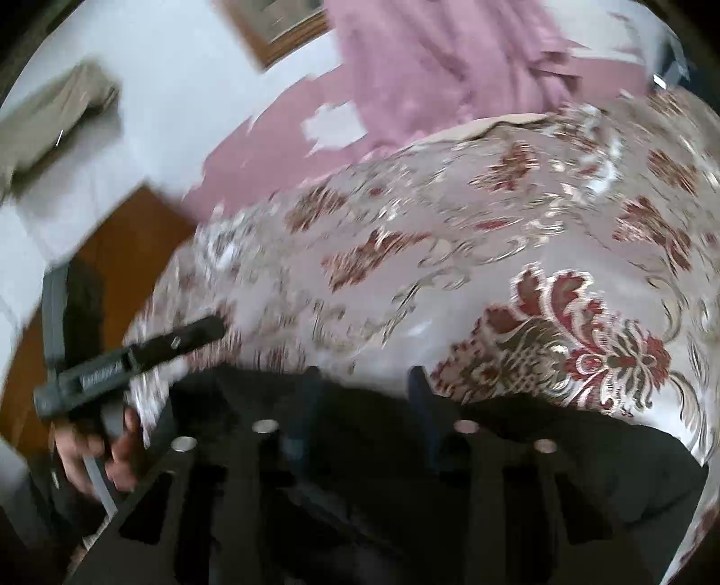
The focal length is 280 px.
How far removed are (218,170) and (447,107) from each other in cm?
93.1

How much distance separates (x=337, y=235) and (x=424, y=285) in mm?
282

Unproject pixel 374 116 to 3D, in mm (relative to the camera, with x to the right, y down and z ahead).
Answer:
(38, -564, 695)

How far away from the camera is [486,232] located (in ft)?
0.836

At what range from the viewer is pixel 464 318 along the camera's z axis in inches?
8.01

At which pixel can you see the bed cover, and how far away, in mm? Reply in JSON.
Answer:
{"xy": [450, 251], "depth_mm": 261}

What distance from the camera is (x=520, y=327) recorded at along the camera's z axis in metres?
0.169

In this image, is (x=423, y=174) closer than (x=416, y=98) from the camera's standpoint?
Yes

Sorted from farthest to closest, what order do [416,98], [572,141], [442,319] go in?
1. [416,98]
2. [572,141]
3. [442,319]

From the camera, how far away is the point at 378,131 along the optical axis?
73.0cm

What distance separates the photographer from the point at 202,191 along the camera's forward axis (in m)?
1.074

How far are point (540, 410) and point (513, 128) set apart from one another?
0.624m

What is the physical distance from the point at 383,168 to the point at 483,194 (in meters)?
0.256

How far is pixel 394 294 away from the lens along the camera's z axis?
0.878 ft

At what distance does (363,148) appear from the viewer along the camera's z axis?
0.806m

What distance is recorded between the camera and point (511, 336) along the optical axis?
170 mm

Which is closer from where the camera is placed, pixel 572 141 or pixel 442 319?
pixel 442 319

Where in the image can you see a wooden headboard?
(112, 251)

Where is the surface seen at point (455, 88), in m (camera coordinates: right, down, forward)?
(0.252, -0.577, 0.543)
